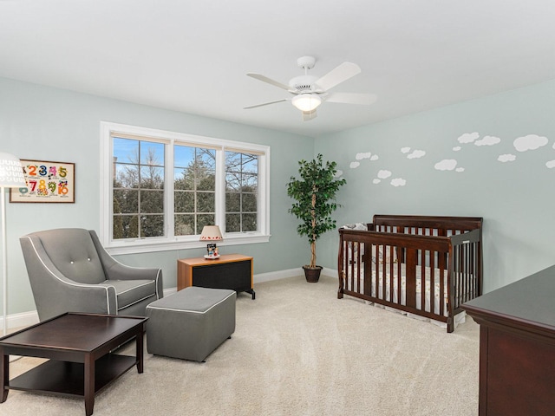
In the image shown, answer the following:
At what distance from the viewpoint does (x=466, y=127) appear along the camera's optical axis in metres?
3.67

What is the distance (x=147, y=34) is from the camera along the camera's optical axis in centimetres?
223

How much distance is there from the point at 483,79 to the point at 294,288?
127 inches

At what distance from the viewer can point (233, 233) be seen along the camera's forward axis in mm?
4680

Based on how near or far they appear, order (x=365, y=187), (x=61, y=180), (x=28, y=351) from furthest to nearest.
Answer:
(x=365, y=187), (x=61, y=180), (x=28, y=351)

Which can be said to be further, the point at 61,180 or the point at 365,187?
the point at 365,187

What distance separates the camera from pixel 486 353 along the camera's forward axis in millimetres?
930

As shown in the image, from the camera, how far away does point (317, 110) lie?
3.98m

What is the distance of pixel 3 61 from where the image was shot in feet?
8.79

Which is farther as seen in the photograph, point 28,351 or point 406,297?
point 406,297

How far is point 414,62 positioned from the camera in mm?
2658

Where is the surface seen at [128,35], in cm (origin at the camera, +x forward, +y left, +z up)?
(224, 103, 120)

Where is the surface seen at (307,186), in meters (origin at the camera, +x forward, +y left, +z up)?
(4.83, -0.45, 0.32)

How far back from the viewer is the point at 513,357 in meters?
0.87

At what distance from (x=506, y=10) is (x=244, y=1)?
1.57 meters

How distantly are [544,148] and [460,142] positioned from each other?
2.60 feet

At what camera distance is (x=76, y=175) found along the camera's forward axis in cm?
337

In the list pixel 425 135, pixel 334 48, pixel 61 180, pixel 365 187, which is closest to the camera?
pixel 334 48

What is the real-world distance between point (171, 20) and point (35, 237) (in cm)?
204

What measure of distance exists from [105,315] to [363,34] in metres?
2.71

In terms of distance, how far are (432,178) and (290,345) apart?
2.72 metres

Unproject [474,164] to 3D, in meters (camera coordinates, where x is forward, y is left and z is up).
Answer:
(3.63, -2.21, 0.49)

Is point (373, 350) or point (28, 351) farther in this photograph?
point (373, 350)
